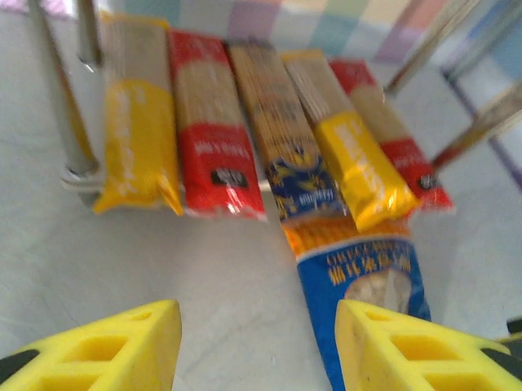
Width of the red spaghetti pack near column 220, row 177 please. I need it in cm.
Roughly 7.5 cm.
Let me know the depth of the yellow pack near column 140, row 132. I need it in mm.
301 mm or so.
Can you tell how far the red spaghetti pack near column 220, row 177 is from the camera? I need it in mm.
Maybe 308 mm.
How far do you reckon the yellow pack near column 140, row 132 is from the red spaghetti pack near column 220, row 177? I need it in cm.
Somewhere around 8.6 cm.
